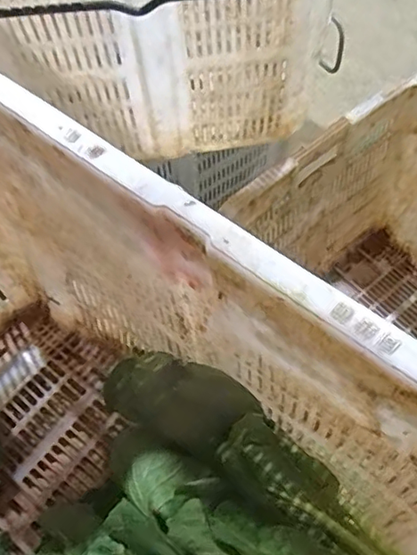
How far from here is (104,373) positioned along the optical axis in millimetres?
664

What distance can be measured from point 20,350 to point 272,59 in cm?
46.4

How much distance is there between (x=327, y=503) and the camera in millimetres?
463

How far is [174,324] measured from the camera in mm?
482

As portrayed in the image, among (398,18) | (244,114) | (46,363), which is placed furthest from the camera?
(398,18)

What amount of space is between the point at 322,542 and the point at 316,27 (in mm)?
551

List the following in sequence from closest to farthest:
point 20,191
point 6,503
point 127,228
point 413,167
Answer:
point 127,228
point 20,191
point 6,503
point 413,167

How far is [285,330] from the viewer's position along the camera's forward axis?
0.32 m

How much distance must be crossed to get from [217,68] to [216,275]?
43.4cm

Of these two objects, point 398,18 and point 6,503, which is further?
point 398,18

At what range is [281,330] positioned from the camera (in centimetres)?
32.7

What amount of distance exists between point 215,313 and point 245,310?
0.06m

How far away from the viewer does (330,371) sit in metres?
0.32

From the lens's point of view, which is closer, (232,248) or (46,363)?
(232,248)

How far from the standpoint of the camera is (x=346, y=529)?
454 millimetres

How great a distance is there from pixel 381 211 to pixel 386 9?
0.70 metres

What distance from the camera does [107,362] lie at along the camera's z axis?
0.66 metres

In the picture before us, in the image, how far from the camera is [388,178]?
1.08 meters

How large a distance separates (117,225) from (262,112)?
0.44 metres

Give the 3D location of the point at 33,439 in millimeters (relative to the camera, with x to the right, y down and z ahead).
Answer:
(-196, 183, 619)

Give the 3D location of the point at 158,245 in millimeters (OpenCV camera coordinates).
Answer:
(-33, -20, 368)

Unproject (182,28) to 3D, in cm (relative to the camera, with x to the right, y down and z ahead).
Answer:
(-2.8, -26.9, 63.1)
